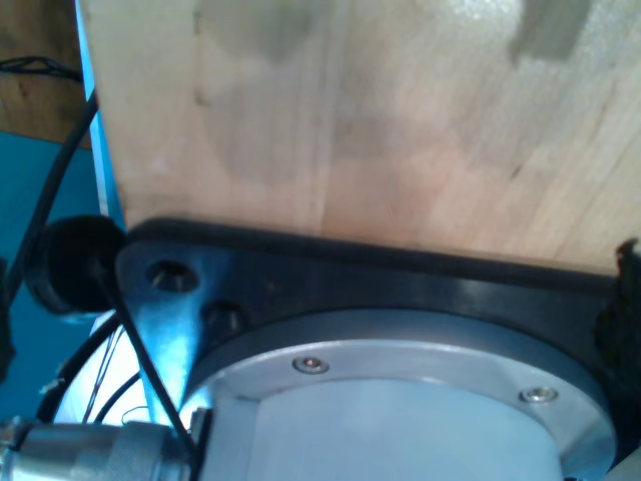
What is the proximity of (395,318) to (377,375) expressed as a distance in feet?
0.06

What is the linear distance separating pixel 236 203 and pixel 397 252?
0.120 feet

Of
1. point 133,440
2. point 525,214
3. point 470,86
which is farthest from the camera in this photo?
point 133,440

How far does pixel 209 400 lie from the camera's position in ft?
0.50

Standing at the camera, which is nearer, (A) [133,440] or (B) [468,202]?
(B) [468,202]

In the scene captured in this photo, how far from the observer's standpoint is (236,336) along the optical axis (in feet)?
0.47

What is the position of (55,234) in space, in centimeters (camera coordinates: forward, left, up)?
(12.5, 5.4, 0.2)

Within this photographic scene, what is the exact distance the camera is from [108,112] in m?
0.11

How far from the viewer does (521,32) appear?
3.77 inches

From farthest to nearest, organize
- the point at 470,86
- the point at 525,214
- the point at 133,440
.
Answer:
1. the point at 133,440
2. the point at 525,214
3. the point at 470,86

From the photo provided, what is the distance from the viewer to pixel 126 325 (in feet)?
0.47

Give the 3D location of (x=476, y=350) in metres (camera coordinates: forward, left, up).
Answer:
(0.132, -0.034, -0.023)

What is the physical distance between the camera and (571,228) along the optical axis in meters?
0.13

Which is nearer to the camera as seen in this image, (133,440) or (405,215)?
(405,215)

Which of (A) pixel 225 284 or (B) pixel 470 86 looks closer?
(B) pixel 470 86

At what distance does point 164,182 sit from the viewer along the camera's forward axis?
0.13 meters

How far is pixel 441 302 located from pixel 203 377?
0.06 m

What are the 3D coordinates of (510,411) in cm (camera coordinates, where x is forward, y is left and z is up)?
(14.4, -4.5, -3.9)

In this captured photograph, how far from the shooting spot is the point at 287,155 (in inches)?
4.64

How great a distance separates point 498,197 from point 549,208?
1.1 cm

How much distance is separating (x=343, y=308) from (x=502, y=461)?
0.156ft

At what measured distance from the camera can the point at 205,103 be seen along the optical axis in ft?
0.36

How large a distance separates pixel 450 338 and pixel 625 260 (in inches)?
1.49
